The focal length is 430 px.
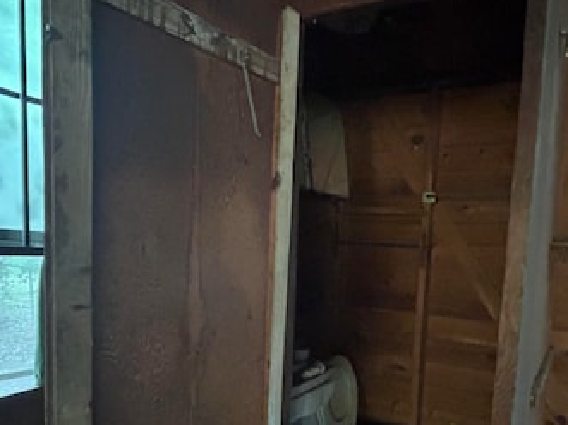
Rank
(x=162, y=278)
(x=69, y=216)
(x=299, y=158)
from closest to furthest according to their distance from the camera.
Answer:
1. (x=69, y=216)
2. (x=162, y=278)
3. (x=299, y=158)

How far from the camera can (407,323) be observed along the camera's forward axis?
92.1 inches

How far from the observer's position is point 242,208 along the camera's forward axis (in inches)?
44.6

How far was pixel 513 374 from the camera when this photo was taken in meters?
0.90

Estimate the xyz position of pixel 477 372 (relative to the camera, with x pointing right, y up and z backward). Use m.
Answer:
(1.04, -0.86, -2.05)

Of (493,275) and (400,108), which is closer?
(493,275)

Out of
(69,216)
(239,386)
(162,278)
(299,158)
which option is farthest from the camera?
(299,158)

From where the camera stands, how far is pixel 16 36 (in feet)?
5.34

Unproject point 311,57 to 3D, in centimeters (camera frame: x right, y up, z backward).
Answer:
(18, 81, -254)

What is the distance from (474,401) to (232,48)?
2.01 metres

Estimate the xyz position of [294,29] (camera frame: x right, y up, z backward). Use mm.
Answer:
(48, 487, -1316)

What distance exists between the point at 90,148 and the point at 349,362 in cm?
199

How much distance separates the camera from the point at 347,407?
2194mm

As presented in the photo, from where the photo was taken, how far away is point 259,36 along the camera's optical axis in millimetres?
1229

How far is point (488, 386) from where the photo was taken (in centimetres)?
201

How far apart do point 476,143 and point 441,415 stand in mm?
1506

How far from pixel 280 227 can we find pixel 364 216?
141cm

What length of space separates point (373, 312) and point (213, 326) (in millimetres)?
1618

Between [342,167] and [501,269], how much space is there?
1.05 m

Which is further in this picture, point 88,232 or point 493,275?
point 493,275

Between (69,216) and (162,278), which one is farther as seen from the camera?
(162,278)

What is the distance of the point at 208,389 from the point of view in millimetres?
1022

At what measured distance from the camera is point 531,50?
0.98 m
